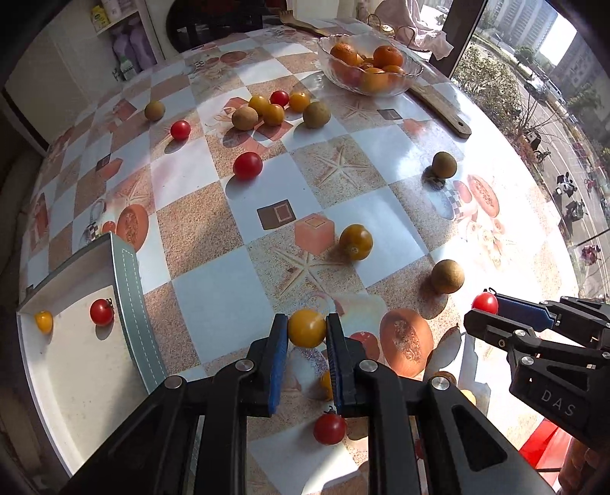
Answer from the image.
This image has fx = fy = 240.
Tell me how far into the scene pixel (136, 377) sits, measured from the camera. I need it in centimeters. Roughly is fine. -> The depth is 13 centimeters.
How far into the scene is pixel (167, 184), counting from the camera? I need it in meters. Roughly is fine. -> 0.18 meters from the camera.
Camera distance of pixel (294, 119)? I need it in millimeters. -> Around 204 millimeters.
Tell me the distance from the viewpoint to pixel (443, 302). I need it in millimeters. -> 159 millimeters, roughly.
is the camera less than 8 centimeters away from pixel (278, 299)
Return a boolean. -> false
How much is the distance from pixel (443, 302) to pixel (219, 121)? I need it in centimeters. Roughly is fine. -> Straight line: 27 centimeters.
